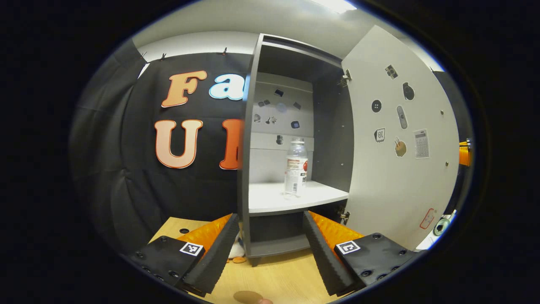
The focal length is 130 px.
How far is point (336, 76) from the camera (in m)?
0.443
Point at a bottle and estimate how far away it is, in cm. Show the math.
Pixel: (297, 154)
Edges: (286, 165), (307, 167)
Apparent size = √((307 − 286)² + (167 − 165)²) = 21 px
Real size ≈ 6.0 cm
Distance = focal length × real size ÷ apparent size = 130 × 6.0 ÷ 21 = 37.1 cm
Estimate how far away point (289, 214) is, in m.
0.596
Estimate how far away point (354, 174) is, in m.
0.377
